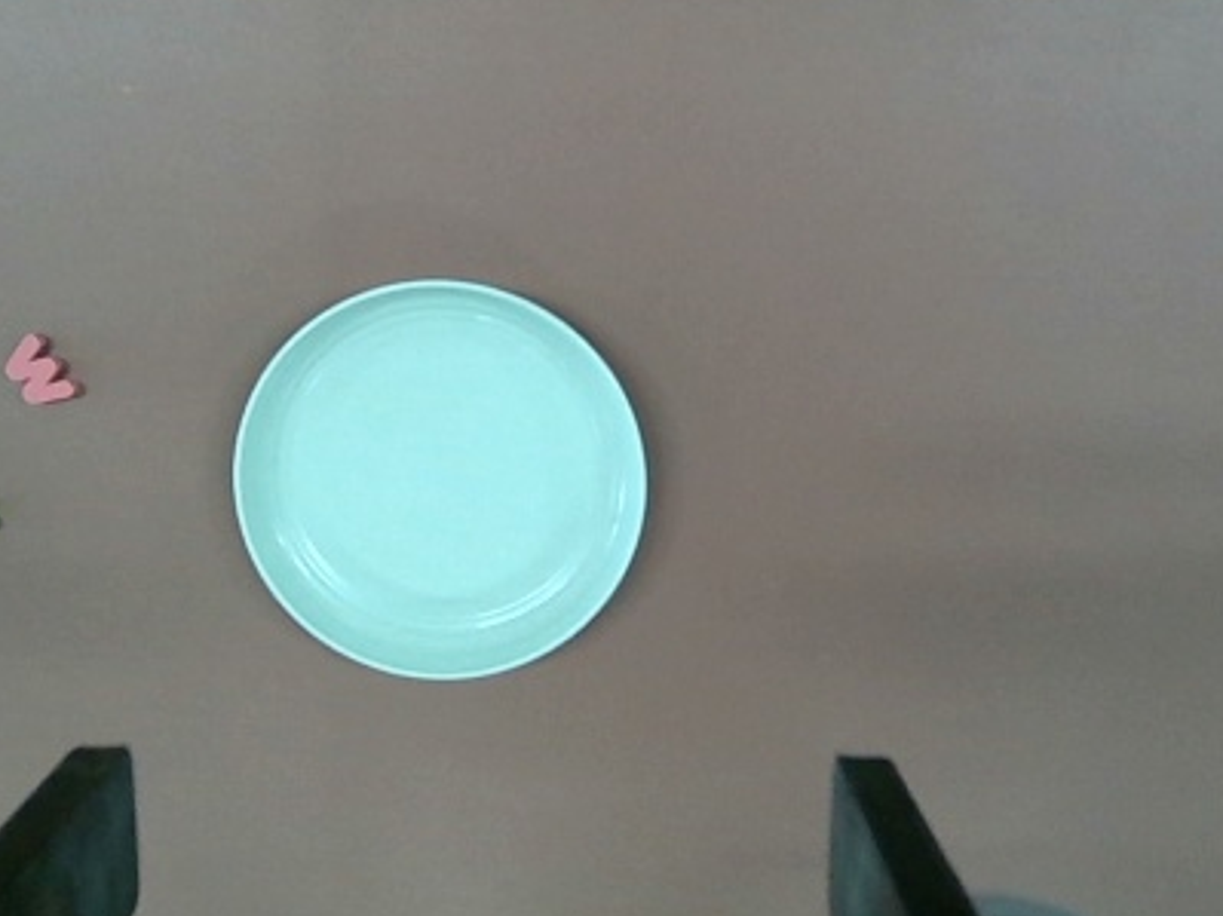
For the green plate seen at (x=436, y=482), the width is 7.9 inches.
